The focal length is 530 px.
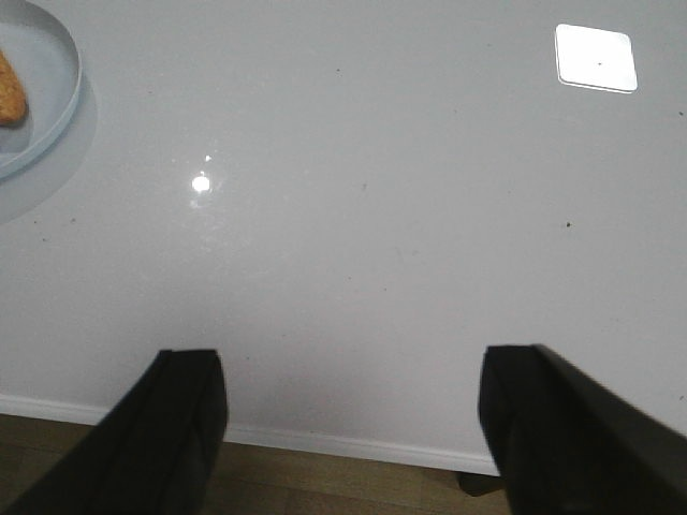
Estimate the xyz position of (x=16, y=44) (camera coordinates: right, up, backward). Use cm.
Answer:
(-25.2, 15.7, -41.6)

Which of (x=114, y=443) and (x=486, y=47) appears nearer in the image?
(x=114, y=443)

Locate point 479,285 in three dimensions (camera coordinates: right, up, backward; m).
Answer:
(0.094, -0.027, -0.356)

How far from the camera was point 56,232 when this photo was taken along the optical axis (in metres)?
0.346

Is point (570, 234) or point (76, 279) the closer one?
point (76, 279)

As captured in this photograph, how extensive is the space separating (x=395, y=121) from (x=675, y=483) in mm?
369

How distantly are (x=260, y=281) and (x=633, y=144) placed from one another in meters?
0.316

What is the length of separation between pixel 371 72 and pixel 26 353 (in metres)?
0.318

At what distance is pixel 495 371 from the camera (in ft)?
0.336

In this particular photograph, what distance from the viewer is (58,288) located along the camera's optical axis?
12.97 inches

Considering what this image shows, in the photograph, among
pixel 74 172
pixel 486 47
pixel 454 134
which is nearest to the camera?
pixel 74 172

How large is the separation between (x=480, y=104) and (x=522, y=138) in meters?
0.044

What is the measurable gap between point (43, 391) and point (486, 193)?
12.37 inches

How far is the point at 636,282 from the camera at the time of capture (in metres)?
0.368

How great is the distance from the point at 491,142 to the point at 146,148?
25.9 centimetres

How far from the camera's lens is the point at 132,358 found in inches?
12.34

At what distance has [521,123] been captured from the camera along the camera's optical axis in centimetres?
42.5

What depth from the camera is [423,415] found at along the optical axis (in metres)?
0.314

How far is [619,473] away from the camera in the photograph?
0.075 metres

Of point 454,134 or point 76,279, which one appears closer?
point 76,279

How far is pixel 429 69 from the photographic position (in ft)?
1.454

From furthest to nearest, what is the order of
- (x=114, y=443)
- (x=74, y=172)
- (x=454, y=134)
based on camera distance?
(x=454, y=134) > (x=74, y=172) > (x=114, y=443)

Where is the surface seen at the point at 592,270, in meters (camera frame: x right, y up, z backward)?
(0.175, -0.018, -0.369)
